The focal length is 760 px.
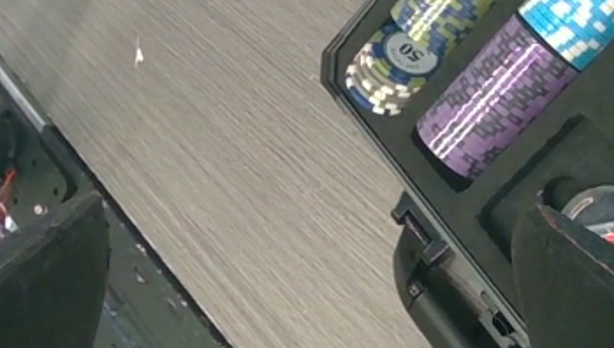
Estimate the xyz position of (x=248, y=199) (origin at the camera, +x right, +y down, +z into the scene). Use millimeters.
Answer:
(-37, 16, 502)

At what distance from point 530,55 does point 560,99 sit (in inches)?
0.93

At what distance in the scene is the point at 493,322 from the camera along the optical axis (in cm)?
33.9

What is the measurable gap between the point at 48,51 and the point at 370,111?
0.374 metres

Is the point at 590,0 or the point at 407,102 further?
the point at 407,102

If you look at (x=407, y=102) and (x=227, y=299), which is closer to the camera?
(x=407, y=102)

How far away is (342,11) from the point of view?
0.461 meters

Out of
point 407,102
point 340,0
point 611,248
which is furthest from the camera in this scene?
point 340,0

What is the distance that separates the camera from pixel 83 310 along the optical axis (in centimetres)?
13.6

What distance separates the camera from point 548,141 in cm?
32.7

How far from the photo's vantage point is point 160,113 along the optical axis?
55.7 cm

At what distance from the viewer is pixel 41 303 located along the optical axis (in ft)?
0.383

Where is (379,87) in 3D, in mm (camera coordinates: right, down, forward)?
(36, -43, 371)

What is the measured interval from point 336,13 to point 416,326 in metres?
0.193

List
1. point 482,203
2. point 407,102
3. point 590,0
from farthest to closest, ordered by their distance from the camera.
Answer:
point 407,102 > point 482,203 > point 590,0

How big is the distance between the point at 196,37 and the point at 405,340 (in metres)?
0.256

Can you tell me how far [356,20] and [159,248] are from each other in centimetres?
24.6

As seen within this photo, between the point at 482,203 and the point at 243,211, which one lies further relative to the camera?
the point at 243,211

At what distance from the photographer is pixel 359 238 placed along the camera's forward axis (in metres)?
0.447

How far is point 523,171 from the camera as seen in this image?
336 millimetres

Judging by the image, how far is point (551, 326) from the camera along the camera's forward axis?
0.126m

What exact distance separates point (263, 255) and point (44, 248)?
377 millimetres

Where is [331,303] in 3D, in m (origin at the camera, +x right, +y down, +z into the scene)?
(0.015, 0.076, 0.457)
